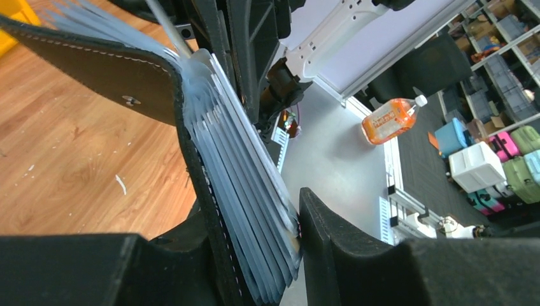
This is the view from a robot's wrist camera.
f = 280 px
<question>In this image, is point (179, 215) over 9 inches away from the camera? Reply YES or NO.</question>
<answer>YES</answer>
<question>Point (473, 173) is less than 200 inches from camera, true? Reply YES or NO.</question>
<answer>YES</answer>
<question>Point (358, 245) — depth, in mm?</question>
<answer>72 millimeters</answer>
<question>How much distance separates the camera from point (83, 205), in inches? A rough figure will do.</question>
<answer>15 inches</answer>
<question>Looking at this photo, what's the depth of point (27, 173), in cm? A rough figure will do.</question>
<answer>35 centimeters</answer>
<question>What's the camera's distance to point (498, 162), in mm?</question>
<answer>3336 millimeters</answer>
